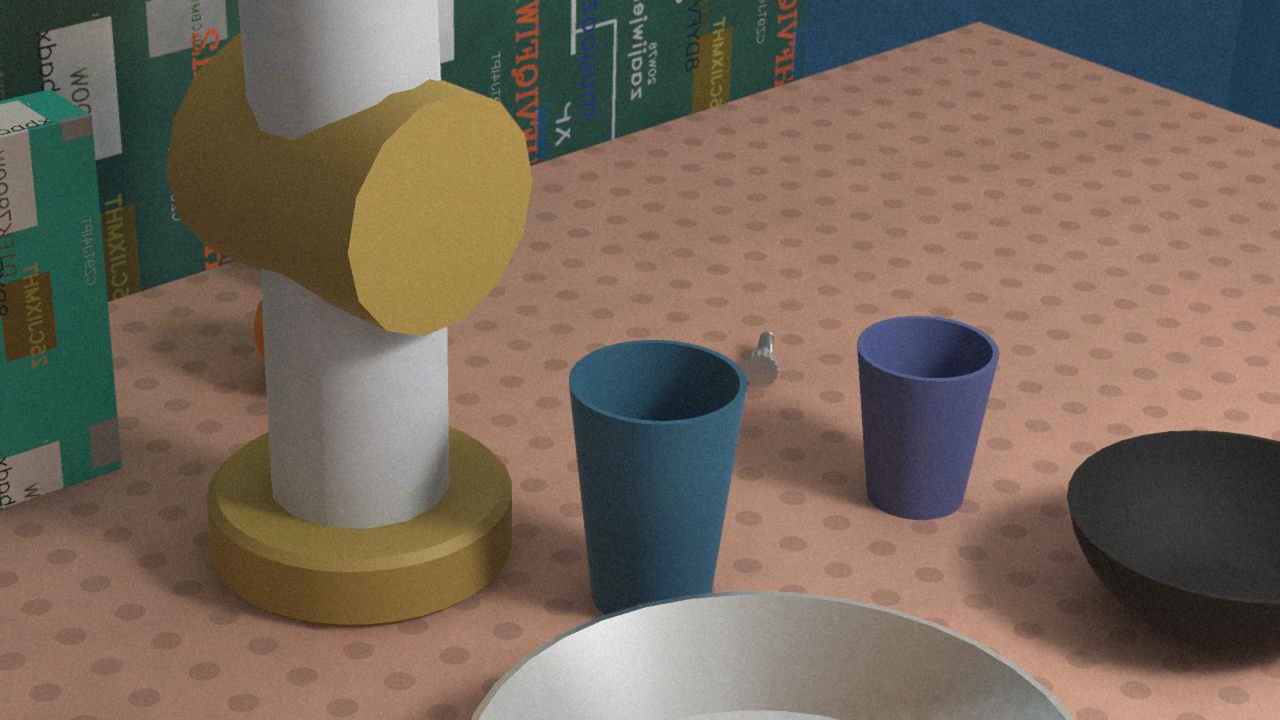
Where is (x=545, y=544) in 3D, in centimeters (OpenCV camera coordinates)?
(-4.4, 8.5, 112.7)

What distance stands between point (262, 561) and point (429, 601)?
0.074m

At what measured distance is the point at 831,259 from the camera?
1406 mm

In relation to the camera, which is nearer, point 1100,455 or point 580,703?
point 580,703

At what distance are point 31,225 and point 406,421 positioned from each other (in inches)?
7.74

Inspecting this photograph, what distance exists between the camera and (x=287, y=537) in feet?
3.481

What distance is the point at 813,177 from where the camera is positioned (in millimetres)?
1510

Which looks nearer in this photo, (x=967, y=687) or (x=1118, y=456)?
(x=967, y=687)

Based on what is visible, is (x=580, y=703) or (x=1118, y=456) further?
(x=1118, y=456)

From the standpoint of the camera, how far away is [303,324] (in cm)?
102.7

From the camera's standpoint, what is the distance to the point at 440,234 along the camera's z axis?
3.293 feet

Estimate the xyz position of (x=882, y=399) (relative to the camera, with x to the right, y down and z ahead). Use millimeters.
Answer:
(112, 18, 1125)

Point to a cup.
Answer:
[654, 466]

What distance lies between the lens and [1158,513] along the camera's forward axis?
1129 mm

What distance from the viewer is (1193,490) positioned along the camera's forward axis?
44.66 inches

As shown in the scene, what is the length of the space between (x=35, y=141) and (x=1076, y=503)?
48.8 centimetres

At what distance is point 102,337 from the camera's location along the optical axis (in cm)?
114.1

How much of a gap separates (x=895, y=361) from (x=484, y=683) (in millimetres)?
271
